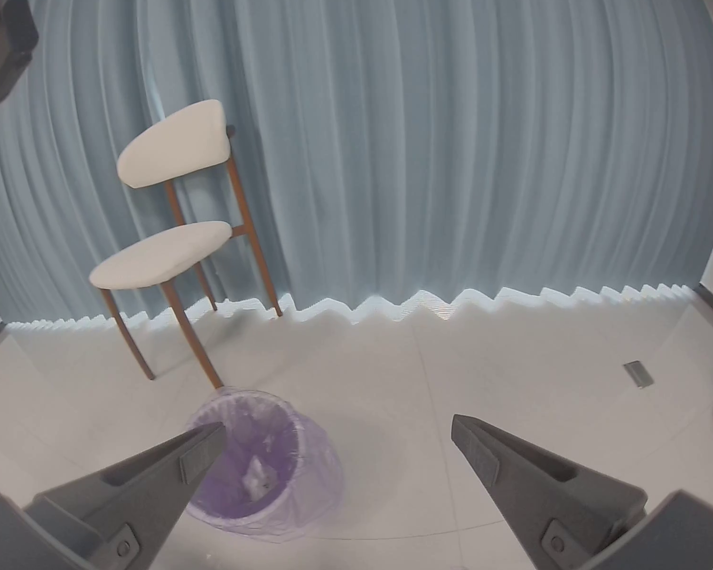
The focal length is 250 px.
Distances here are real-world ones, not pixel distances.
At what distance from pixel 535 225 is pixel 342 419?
92.4 cm

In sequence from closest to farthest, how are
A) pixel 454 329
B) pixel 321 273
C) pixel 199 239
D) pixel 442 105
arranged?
1. pixel 199 239
2. pixel 442 105
3. pixel 454 329
4. pixel 321 273

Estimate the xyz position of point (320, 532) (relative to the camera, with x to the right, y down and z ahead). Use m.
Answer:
(-0.066, 0.494, 0.347)

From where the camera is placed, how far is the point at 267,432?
39.0cm

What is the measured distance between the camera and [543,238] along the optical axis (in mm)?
816

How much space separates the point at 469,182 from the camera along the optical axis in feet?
2.261

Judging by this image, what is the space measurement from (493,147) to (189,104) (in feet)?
3.282

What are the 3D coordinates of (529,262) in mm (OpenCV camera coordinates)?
(690, -99, 873)

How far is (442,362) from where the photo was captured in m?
0.719

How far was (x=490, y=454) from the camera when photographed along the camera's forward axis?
2.59 inches

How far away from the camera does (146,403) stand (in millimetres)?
595

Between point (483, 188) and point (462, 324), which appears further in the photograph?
point (462, 324)

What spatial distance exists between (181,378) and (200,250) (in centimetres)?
50.9

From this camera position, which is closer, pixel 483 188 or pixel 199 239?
pixel 199 239

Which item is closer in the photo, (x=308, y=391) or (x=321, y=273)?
(x=308, y=391)

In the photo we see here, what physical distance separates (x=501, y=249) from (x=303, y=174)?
74.2 cm

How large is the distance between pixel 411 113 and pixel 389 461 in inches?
35.51

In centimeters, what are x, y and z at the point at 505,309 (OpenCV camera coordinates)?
(60.8, 8.9, 91.3)

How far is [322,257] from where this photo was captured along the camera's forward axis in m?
0.917

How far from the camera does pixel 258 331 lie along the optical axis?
899 mm

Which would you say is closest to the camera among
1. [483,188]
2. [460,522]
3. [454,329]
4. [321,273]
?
[460,522]

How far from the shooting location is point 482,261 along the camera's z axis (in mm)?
904

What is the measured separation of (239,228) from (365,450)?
74.3cm
